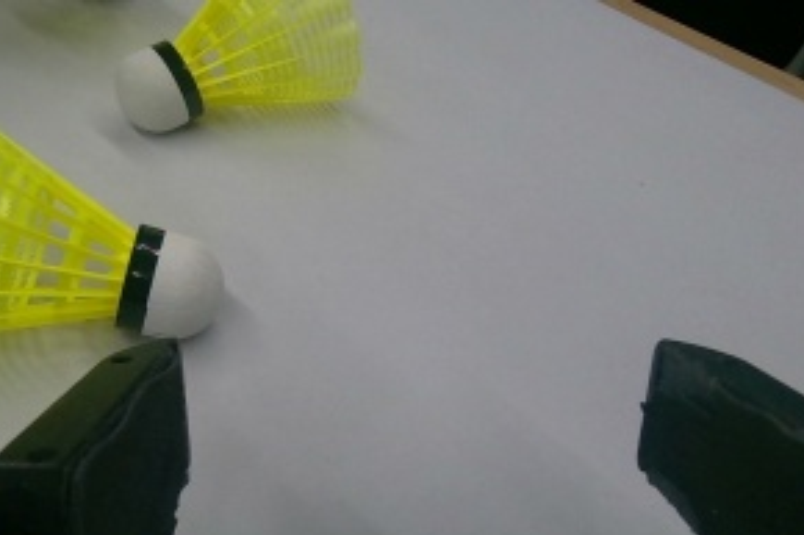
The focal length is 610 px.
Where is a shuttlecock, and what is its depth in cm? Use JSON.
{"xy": [261, 51], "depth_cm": 20.8}
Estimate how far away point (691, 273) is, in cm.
21.2
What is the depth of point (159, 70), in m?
0.196
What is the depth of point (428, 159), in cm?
23.0
